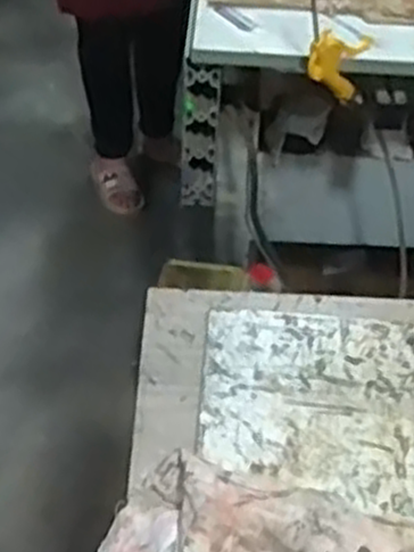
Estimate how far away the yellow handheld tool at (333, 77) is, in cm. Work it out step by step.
Edges: (359, 40), (349, 104)
Real span across the view ≈ 8.3 cm
Apparent span = √((359 - 349)² + (104 - 40)²) = 65 px
Focal length ≈ 860 px
Distance from the camera = focal length × real span / apparent span = 860 × 8.3 / 65 = 109.8 cm
